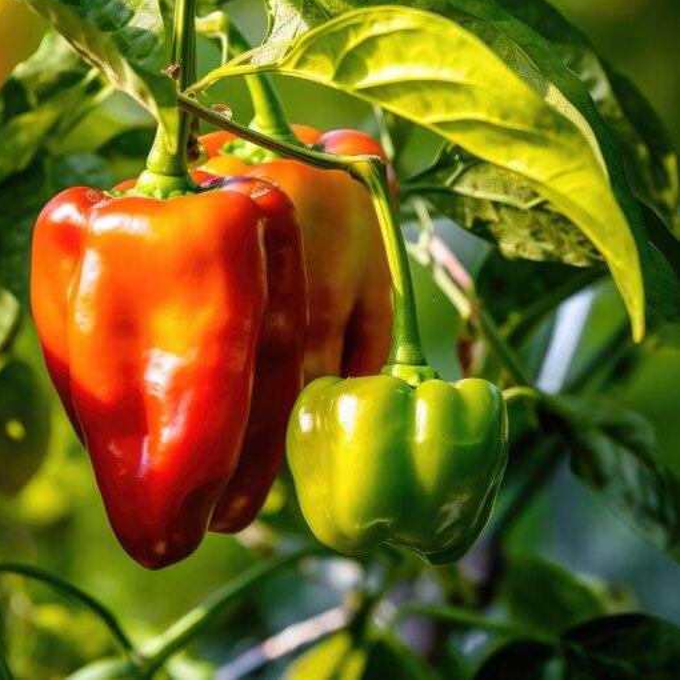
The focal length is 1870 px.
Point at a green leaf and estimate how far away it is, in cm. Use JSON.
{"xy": [466, 114], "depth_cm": 47.1}
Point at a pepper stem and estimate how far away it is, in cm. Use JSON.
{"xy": [387, 223], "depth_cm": 52.5}
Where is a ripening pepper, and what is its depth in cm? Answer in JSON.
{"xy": [175, 350], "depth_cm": 54.0}
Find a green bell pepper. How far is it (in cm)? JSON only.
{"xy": [399, 462], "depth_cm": 51.4}
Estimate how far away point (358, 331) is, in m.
0.60
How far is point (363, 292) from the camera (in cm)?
60.0
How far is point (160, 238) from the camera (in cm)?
53.6
